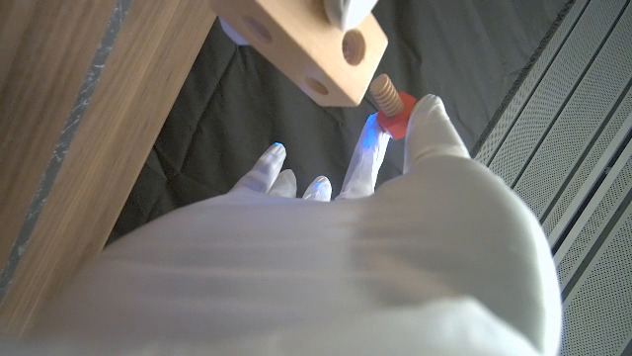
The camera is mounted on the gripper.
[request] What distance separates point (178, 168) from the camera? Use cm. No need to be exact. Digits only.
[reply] 47
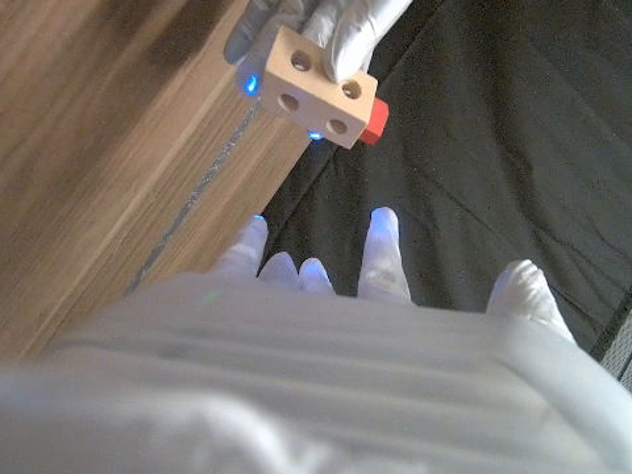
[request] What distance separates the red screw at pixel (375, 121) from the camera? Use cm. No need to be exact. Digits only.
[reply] 18
